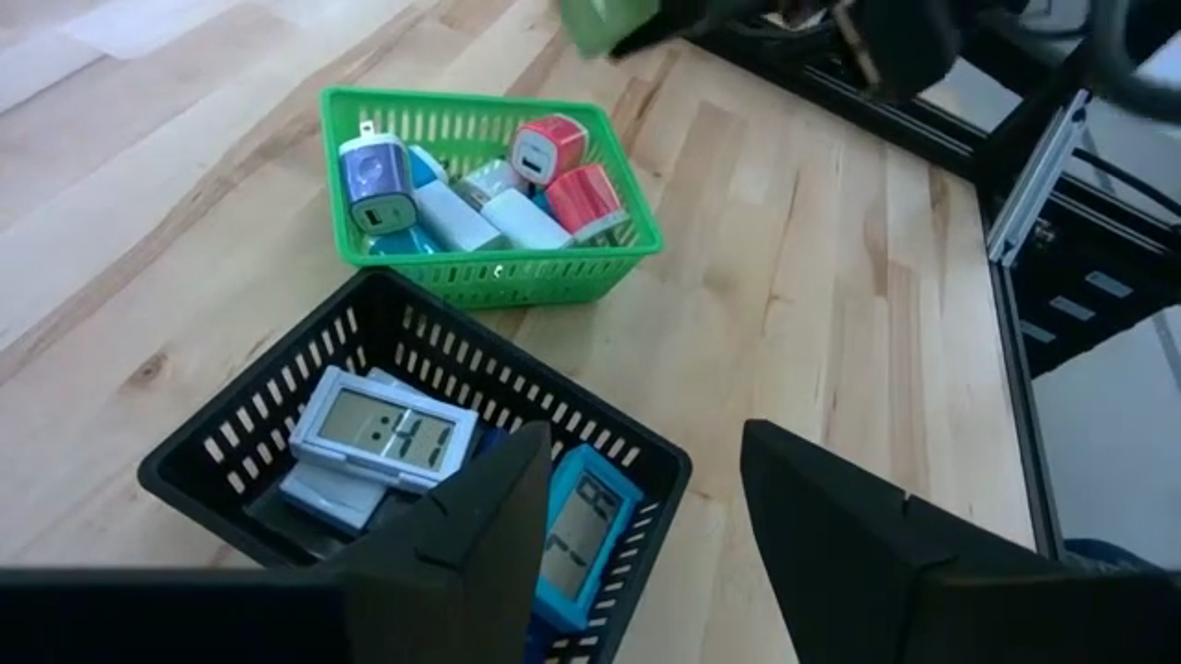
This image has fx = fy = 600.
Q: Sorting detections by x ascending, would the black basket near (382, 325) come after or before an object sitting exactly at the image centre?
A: before
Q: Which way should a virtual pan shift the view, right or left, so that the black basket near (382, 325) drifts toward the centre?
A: left
